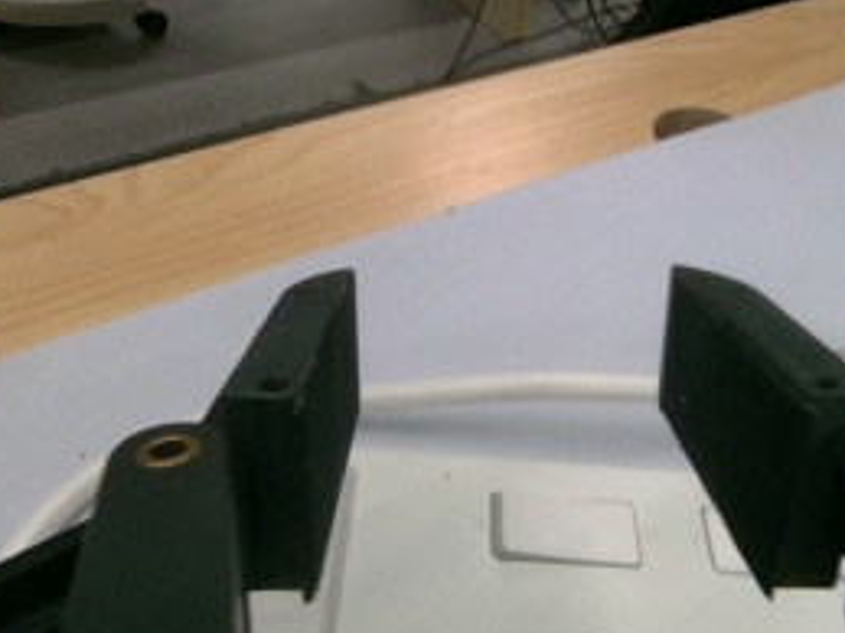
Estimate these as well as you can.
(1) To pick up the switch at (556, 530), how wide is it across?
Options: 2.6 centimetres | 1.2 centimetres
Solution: 1.2 centimetres
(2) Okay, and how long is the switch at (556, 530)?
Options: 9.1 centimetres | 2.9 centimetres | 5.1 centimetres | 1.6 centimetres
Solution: 2.9 centimetres
